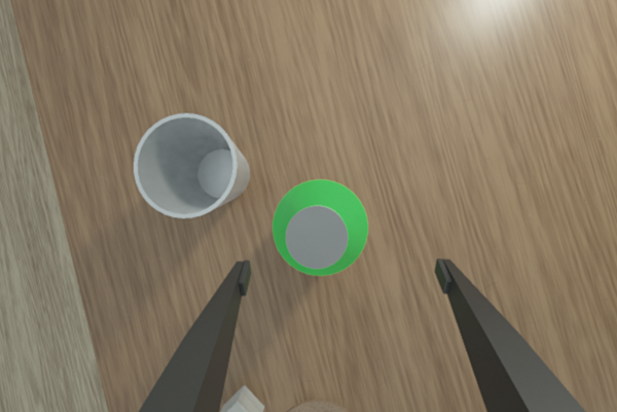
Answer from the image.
<question>How far in front of the end effector tip, along its axis, is the cup? I need it in cm. A rough figure will do. Answer in JSON.</question>
<answer>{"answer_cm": 18}</answer>
<question>How far in front of the end effector tip, along its axis, is the point at (441, 410)? I need it in cm. A rough figure will do. Answer in JSON.</question>
<answer>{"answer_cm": 6}</answer>
<question>How far in front of the end effector tip, along its axis, is the point at (349, 151)? I need it in cm. A rough figure will do. Answer in JSON.</question>
<answer>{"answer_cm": 20}</answer>
<question>How far in front of the end effector tip, along its axis, is the point at (141, 264)? I need it in cm. A rough figure will do. Answer in JSON.</question>
<answer>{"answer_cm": 15}</answer>
